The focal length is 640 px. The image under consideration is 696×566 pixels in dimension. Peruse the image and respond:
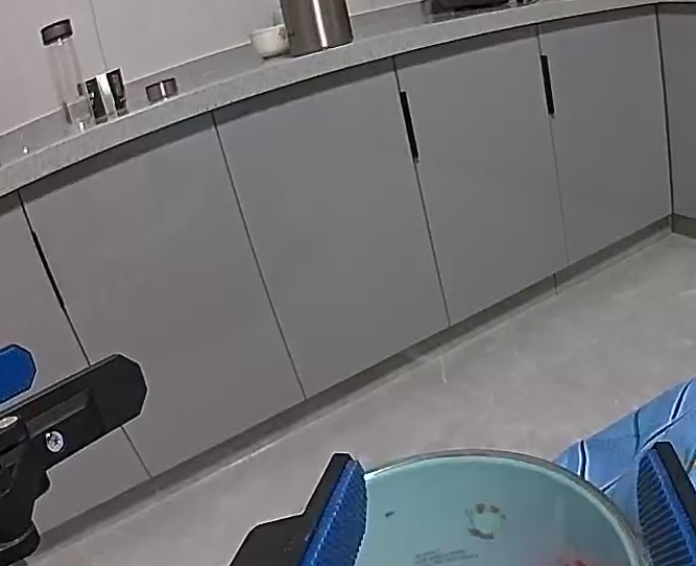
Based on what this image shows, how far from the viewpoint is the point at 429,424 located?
4.427 feet

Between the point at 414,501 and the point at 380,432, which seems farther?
the point at 380,432

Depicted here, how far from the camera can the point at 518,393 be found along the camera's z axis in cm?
135.9

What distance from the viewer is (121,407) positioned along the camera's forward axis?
17.0cm

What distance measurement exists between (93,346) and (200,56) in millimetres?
860

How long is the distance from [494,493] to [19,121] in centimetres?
156.1

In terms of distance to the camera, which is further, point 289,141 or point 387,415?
point 387,415

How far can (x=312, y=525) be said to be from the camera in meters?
0.097

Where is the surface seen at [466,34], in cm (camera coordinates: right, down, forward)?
(23.7, -53.4, 129.4)

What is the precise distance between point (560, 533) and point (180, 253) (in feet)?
3.208

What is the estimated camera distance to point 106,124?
1057 millimetres

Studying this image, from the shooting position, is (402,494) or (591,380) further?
(591,380)

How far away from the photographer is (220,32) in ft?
5.389

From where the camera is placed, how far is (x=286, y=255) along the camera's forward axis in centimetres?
129.3

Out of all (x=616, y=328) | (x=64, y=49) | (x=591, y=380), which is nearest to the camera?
(x=64, y=49)

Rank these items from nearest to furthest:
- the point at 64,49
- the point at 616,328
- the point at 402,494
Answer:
the point at 402,494
the point at 64,49
the point at 616,328

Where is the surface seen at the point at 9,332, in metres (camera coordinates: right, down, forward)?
(-0.646, 0.086, 1.092)

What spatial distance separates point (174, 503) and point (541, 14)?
4.516 ft

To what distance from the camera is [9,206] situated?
1.033 meters

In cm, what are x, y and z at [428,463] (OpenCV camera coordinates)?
(4.7, 11.1, 38.6)

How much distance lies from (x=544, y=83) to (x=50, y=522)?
1515 mm

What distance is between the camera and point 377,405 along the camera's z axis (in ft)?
4.792

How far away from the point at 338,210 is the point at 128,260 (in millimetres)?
436
